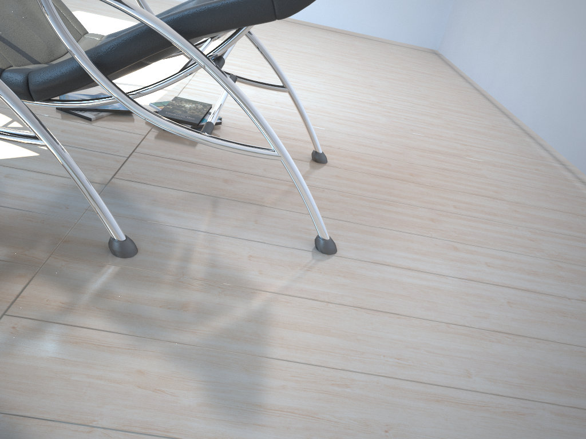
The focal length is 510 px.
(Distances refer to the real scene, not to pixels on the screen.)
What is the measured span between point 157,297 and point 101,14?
11.9 feet

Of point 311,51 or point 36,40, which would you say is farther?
point 311,51

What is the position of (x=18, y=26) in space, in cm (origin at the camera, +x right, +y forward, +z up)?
(-91, 169, 64)

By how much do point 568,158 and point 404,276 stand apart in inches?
78.4

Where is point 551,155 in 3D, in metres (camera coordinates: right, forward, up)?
(1.64, 3.22, 0.41)

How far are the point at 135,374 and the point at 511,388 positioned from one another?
35.9 inches

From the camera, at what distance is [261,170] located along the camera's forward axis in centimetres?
212

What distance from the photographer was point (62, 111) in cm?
223

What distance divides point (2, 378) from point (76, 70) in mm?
859

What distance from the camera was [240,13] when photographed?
1.35 m

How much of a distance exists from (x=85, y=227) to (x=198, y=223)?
0.34 m

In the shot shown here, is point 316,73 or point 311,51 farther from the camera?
point 311,51

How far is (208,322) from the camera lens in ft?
4.14

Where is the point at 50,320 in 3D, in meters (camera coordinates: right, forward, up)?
(-0.56, 1.16, -0.23)

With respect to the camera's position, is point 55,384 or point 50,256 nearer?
point 55,384

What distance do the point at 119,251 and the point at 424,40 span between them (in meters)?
5.46

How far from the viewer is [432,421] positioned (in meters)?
1.13

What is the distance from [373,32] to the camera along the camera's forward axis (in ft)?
19.5

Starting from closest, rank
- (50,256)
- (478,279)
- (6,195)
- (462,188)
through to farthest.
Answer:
(50,256) → (6,195) → (478,279) → (462,188)

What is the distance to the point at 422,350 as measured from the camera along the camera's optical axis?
4.38 ft

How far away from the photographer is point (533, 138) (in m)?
3.49

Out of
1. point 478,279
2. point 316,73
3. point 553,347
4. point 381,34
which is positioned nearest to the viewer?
point 553,347

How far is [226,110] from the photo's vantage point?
2.70m
